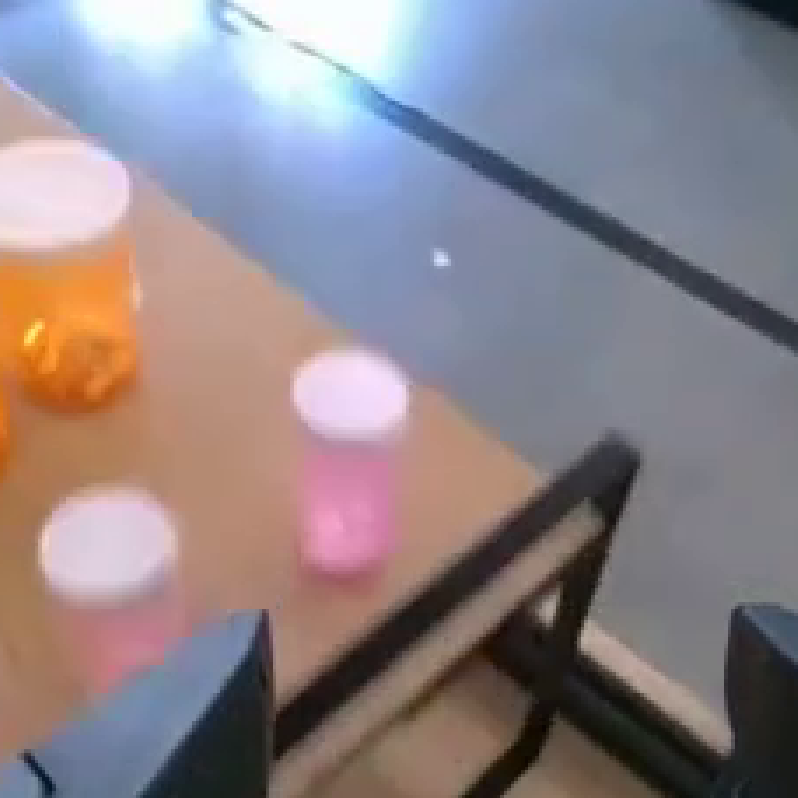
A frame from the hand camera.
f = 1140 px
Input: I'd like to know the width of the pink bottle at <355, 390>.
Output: 0.023 meters
